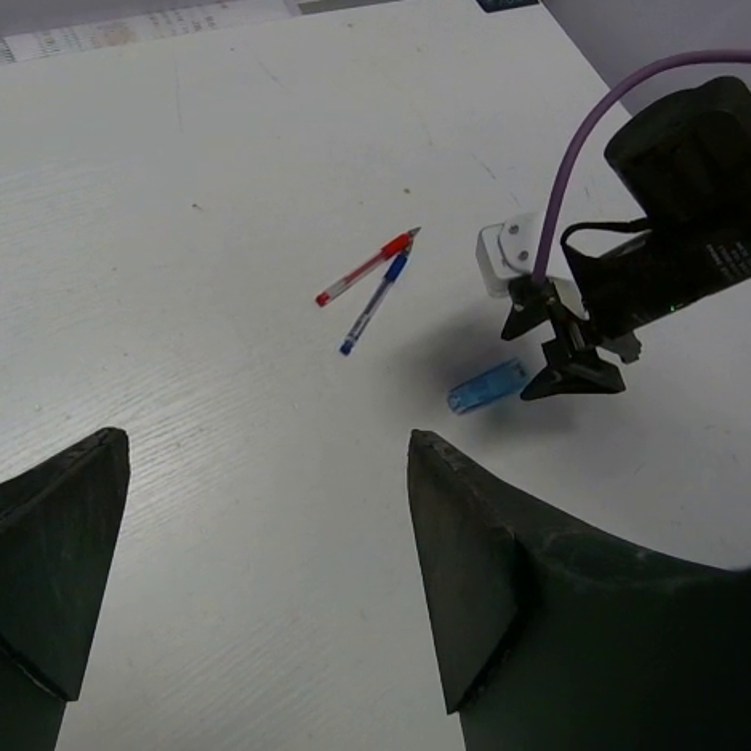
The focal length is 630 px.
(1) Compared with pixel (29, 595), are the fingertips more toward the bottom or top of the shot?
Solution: top
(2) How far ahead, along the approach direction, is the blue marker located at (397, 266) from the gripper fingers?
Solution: 33.4 cm
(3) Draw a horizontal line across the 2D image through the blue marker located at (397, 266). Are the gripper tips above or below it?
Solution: below
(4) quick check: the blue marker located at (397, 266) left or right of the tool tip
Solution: right
